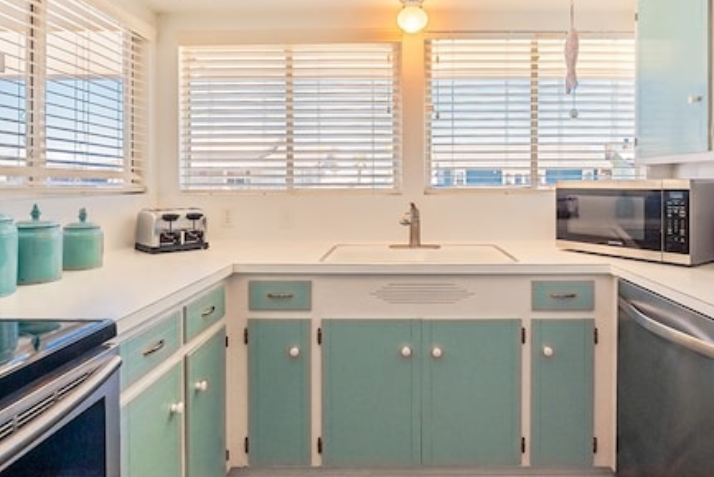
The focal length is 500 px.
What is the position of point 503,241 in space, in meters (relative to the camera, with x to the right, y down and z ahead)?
(0.77, 0.01, 2.56)

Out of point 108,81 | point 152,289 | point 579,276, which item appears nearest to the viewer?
point 152,289

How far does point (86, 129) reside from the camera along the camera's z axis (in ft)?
7.01

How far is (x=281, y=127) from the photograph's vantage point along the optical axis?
2623mm

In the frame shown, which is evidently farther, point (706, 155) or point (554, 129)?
point (554, 129)

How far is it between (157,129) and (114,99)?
332 millimetres

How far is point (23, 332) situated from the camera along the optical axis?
3.51 feet

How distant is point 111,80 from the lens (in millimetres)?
2299

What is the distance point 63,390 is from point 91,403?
0.11 metres

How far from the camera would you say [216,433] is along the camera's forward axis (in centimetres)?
198

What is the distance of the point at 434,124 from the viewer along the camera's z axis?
256 cm

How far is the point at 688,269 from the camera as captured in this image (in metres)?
1.69

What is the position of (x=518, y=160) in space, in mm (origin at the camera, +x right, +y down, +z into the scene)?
(860, -414, 2551)

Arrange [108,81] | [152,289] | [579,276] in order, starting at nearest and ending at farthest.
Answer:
[152,289]
[579,276]
[108,81]

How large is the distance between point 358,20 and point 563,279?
5.33 ft

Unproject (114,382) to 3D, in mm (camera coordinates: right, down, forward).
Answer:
(-534, 313, 1191)

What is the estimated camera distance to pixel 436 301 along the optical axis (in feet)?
6.48

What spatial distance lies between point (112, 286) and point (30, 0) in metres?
1.06

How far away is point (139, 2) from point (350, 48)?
1.04 meters

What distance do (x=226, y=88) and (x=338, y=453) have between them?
72.5 inches

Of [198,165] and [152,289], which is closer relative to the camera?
[152,289]

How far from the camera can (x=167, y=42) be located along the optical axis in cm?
261
